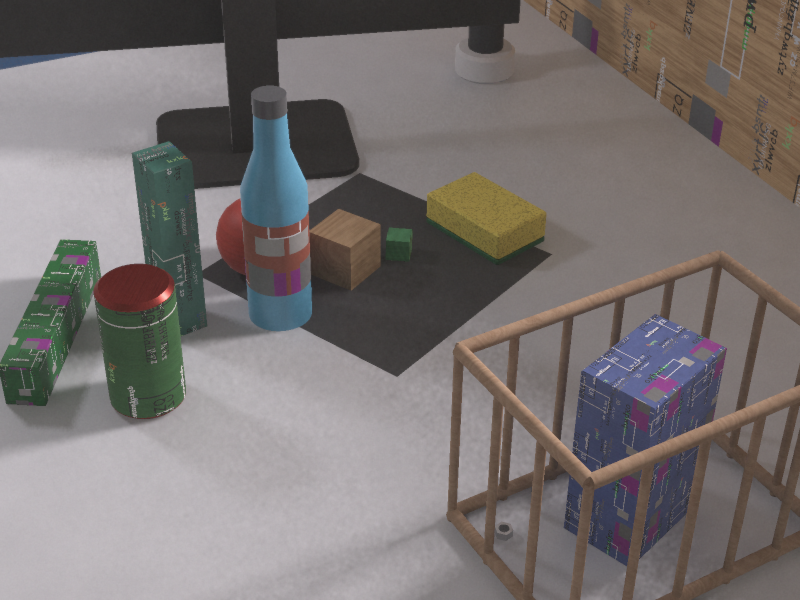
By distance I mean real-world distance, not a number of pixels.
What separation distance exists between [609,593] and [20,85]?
1.02 m

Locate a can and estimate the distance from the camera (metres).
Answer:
(140, 340), 1.107 metres

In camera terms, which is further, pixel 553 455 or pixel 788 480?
pixel 788 480

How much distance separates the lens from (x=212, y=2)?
143.0 cm

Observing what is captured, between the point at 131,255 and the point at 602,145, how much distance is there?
552 millimetres

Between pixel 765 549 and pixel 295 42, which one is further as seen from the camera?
pixel 295 42

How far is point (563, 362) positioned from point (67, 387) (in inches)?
17.67

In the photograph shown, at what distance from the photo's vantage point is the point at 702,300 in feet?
4.29

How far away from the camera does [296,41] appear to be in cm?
176.6

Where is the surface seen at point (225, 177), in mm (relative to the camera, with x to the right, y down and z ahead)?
(-189, -133, 1468)

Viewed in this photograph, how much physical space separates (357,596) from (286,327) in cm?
33.1

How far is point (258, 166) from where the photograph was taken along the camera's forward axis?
1175mm

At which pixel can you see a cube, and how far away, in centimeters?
(399,244), 134.7 centimeters

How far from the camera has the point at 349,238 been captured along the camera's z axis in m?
1.30

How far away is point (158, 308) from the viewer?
109.9cm

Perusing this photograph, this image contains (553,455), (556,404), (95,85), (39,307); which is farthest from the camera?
(95,85)

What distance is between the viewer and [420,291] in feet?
4.32

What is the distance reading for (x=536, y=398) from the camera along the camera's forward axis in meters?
1.19

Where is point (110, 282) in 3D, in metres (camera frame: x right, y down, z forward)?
(-0.238, -0.014, 1.114)
